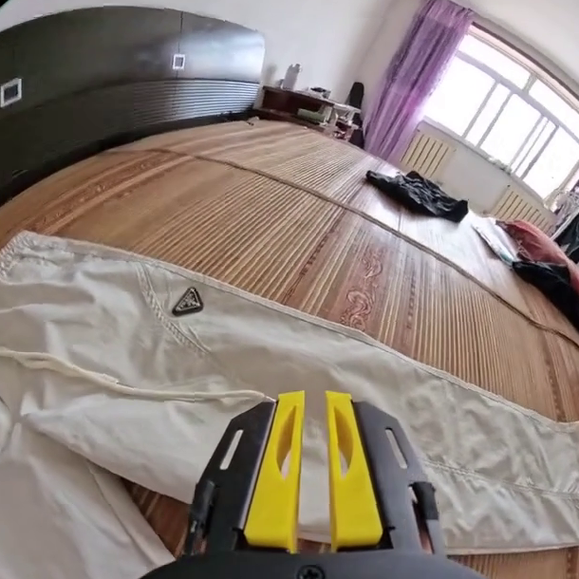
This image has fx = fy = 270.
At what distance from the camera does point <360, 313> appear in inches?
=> 15.2 inches
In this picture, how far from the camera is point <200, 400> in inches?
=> 8.9 inches
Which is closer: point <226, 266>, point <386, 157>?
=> point <226, 266>
